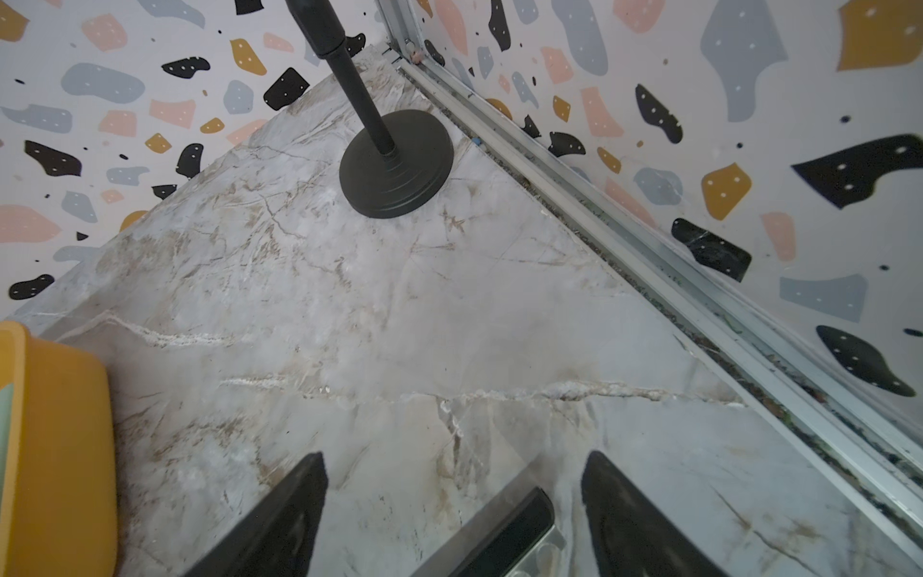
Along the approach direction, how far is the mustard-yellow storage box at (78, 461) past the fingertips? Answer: Approx. 9.2 centimeters.
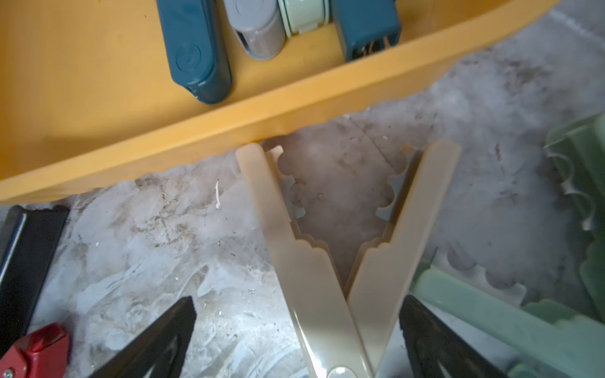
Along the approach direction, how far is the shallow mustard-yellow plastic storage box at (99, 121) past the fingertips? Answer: Approx. 11.2 centimeters.
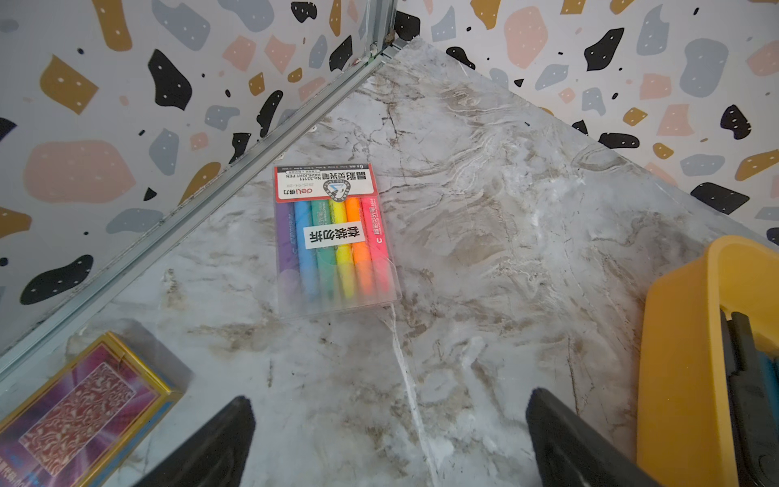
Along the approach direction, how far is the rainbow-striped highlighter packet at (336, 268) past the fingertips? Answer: Approx. 13.0 centimeters.
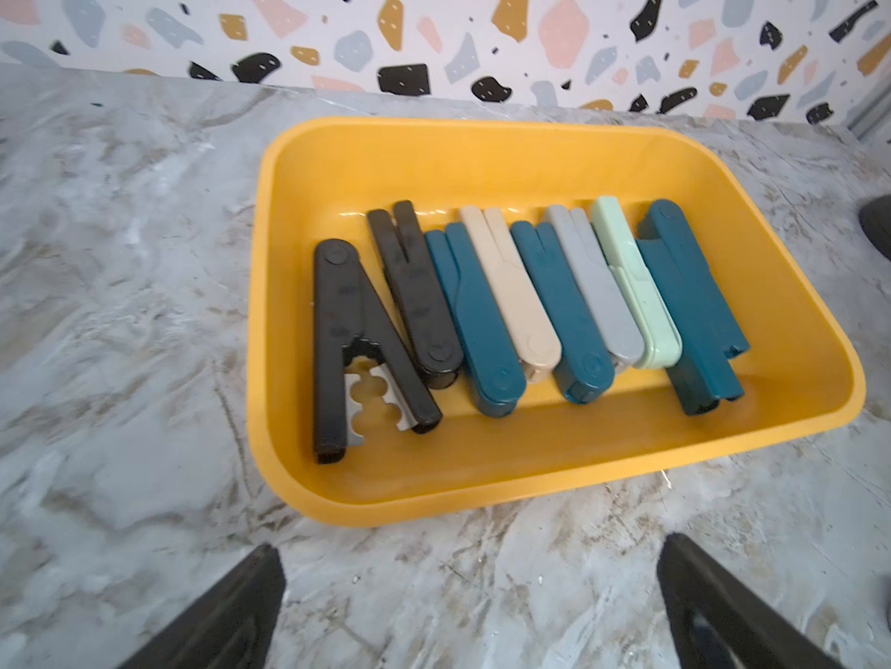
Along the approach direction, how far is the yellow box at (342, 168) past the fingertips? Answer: Approx. 22.9 centimeters.
